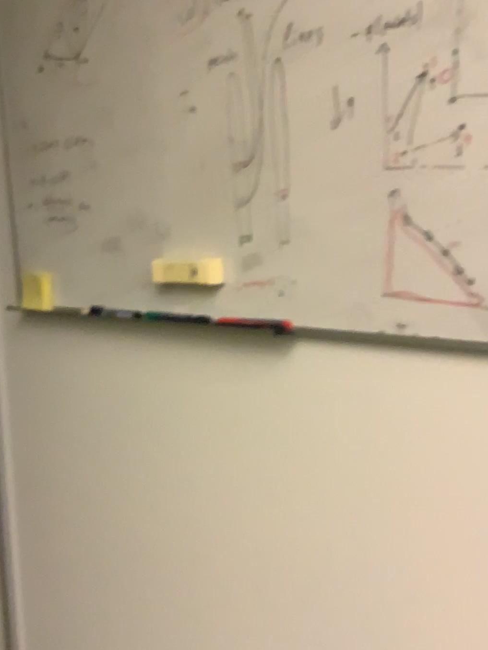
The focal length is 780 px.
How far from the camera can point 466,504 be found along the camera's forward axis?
107 centimetres

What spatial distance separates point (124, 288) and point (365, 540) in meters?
0.62

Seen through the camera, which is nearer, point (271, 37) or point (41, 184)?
point (271, 37)

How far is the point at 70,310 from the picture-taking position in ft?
5.11

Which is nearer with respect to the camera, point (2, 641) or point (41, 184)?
point (41, 184)

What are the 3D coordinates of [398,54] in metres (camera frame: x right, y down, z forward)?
(0.20, -0.35, 1.02)

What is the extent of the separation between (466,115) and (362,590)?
2.34ft

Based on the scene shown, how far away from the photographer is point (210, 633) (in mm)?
1446

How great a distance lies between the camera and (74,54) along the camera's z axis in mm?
1434

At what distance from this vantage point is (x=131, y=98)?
135 cm

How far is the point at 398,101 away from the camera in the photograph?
3.38 feet

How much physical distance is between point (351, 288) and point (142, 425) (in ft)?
1.83

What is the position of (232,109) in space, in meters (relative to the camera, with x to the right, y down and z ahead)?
(-0.02, -0.34, 1.21)

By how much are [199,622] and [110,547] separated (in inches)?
10.2

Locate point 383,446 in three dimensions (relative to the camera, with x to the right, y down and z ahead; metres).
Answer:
(0.20, 0.18, 1.14)

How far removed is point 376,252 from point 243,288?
24cm

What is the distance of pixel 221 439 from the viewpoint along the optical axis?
1354 mm

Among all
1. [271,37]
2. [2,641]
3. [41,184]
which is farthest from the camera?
[2,641]

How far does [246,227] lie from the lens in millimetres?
1225

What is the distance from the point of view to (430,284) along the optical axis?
104 cm

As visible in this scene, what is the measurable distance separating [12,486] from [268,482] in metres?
0.80

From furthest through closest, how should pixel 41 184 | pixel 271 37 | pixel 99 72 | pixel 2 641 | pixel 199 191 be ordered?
pixel 2 641 → pixel 41 184 → pixel 99 72 → pixel 199 191 → pixel 271 37
